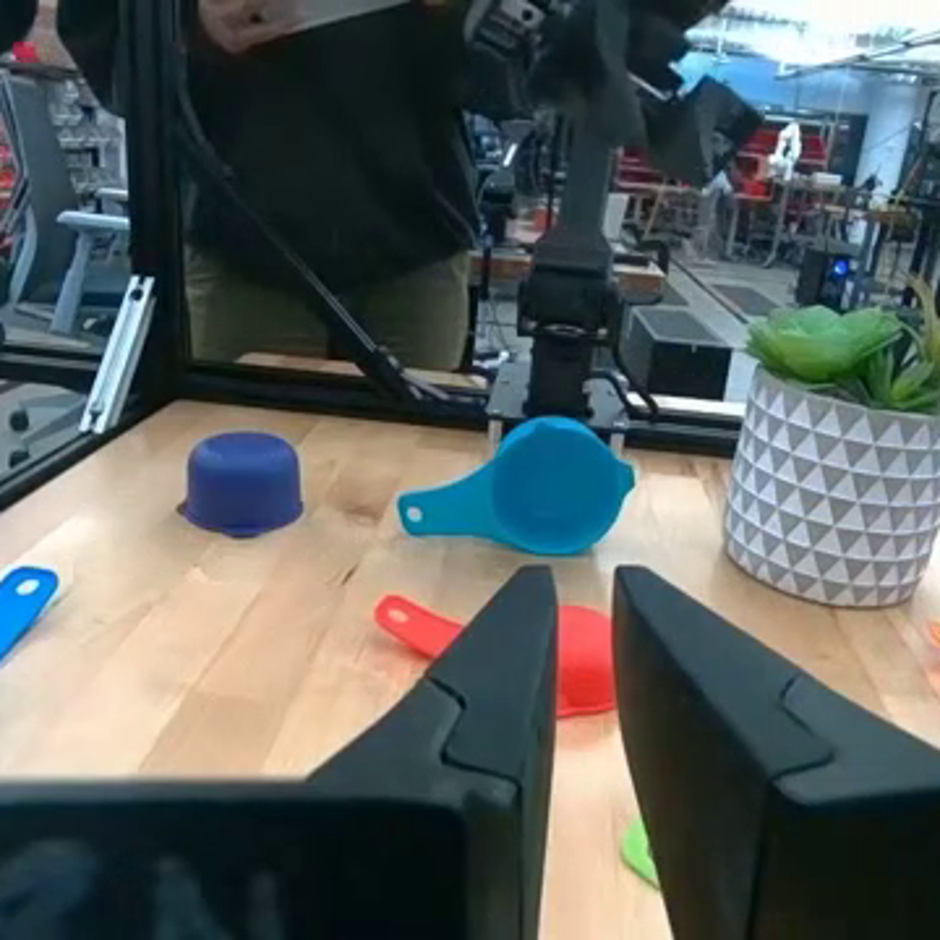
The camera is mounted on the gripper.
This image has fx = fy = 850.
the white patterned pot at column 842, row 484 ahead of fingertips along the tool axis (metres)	0.359
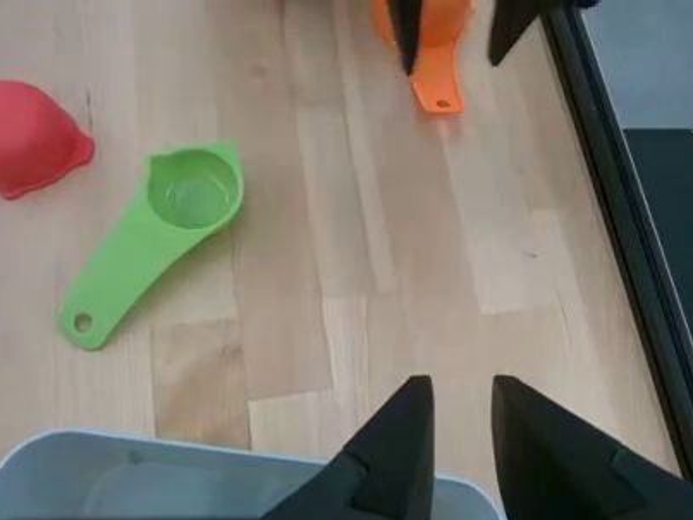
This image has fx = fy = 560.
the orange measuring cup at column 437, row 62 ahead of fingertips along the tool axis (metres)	0.322
